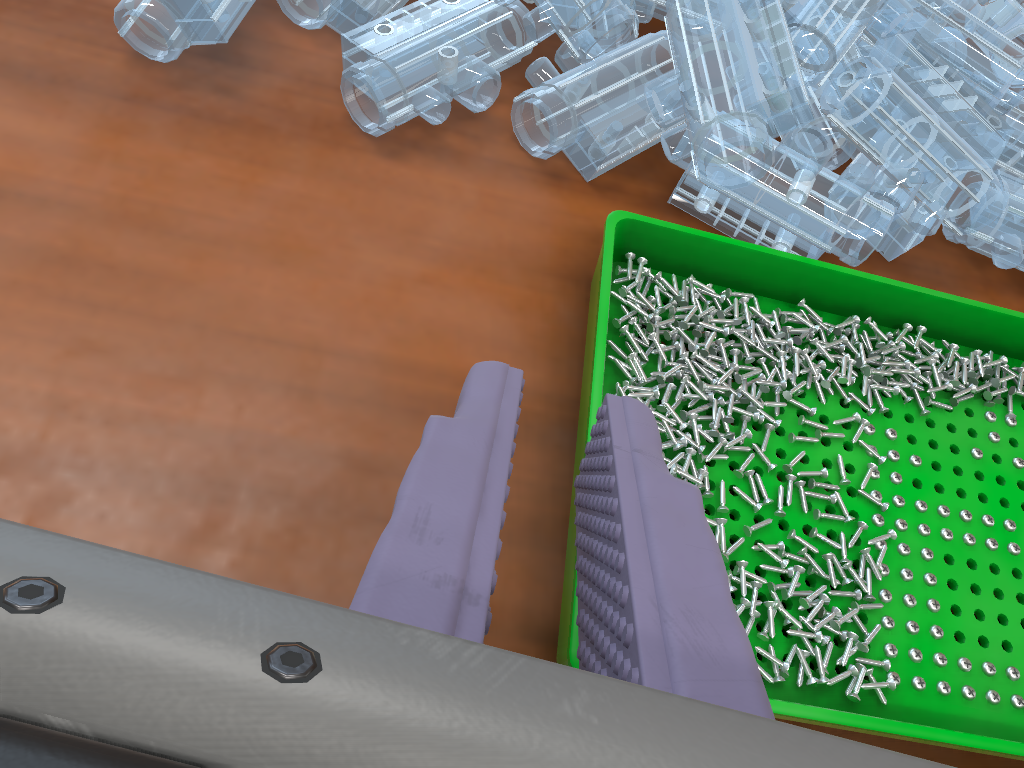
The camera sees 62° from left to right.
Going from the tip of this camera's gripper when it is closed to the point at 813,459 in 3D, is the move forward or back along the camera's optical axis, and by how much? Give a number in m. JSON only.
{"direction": "forward", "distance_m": 0.095}

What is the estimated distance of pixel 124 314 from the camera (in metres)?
0.261

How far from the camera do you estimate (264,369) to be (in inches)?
10.34

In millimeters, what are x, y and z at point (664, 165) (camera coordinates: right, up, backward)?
(62, 89, -344)

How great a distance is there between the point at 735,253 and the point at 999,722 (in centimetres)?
16.6

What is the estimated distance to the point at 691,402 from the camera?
0.910ft

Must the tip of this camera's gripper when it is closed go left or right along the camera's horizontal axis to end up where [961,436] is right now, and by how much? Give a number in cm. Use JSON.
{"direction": "right", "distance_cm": 15.0}

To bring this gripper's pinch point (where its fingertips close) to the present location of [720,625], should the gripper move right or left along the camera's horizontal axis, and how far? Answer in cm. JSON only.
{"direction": "right", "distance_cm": 1.8}

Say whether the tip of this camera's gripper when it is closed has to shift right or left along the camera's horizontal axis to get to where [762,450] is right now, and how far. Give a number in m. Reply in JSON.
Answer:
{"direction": "right", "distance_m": 0.073}

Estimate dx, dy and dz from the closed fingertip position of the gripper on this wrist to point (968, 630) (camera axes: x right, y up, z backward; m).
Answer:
(0.134, -0.067, -0.079)

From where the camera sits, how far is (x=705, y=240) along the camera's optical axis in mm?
290

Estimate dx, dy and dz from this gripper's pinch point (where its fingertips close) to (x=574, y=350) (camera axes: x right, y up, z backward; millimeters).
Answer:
(13, 22, -107)

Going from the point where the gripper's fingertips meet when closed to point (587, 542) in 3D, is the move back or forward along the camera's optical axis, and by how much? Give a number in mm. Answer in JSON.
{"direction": "back", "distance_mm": 36}

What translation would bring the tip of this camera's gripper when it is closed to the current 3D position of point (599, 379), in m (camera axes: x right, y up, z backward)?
(0.018, 0.011, -0.068)

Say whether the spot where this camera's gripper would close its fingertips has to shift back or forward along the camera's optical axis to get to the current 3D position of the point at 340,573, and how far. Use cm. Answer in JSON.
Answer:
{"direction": "forward", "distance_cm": 5.4}

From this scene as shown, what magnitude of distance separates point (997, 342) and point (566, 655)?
210 millimetres

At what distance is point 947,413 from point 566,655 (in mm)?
173

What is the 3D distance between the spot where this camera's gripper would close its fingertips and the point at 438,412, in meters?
0.090

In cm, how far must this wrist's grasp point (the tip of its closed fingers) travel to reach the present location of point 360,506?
8.7

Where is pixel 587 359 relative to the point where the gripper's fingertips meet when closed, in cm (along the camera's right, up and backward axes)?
(1.7, 1.8, -9.6)
